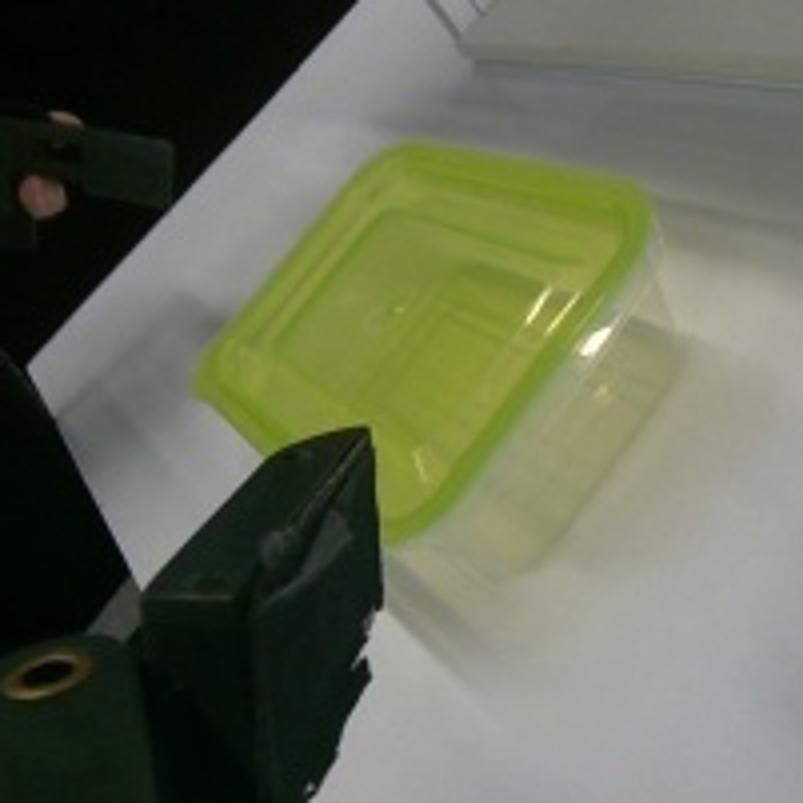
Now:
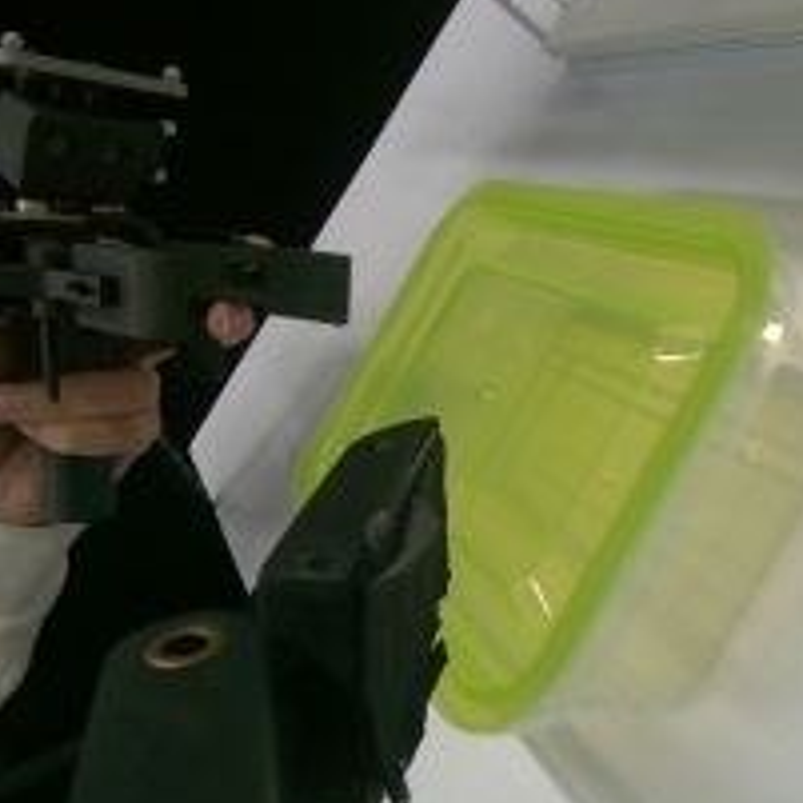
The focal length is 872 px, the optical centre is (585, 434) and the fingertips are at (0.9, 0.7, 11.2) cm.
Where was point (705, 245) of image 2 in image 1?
[600, 208]
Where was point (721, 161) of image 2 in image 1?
[604, 162]
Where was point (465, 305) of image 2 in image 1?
[370, 247]
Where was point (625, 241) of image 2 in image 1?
[530, 199]
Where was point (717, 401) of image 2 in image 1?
[578, 343]
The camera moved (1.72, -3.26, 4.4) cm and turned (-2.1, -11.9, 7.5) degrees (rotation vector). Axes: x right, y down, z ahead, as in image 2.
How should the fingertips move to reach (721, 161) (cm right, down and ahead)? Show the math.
Same point in image 1: (604, 162)
Lens distortion: small
With the camera's turn undone = (604, 162) rotated by (2.1, 11.9, -7.5) degrees = (750, 108)
Disparity in y = 108 - 161 = -53 px
Pixels from centre = 108 - 434 = -326 px
Depth = (focal length * move down - pixels from centre * move ahead) / disparity = (872 * (-3.26) - (-326) * 4.4) / (-53) = (-2842.72 - (-1434.4)) / (-53) = -1408.32 / (-53) = 26.6 cm
Right of the camera = (x - centre x) * depth / focal length = (721 - 585) * 26.6 / 872 = 4.1 cm
Down from the camera = (y - centre y) * depth / focal length = (161 - 434) * 26.6 / 872 = -8.3 cm
Offset = (right, down, depth) - fingertips = (4.1, -8.3, 26.6) - (0.9, 0.7, 11.2) = (3.2, -9.0, 15.4) cm
Between the fingers? no
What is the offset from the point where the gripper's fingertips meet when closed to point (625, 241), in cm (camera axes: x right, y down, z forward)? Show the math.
Same point in image 1: (530, 199)
Lens distortion: small
With the camera's turn undone = (530, 199) rotated by (2.1, 11.9, -7.5) degrees = (679, 161)
Disparity in y = 161 - 241 = -80 px
Pixels from centre = 161 - 434 = -273 px
Depth = (focal length * move down - pixels from centre * move ahead) / disparity = (872 * (-3.26) - (-273) * 4.4) / (-80) = (-2842.72 - (-1201.2)) / (-80) = -1641.52 / (-80) = 20.5 cm
Right of the camera = (x - centre x) * depth / focal length = (625 - 585) * 20.5 / 872 = 0.9 cm
Down from the camera = (y - centre y) * depth / focal length = (241 - 434) * 20.5 / 872 = -4.5 cm
Offset = (right, down, depth) - fingertips = (0.9, -4.5, 20.5) - (0.9, 0.7, 11.2) = (0.0, -5.2, 9.3) cm
Between the fingers? no
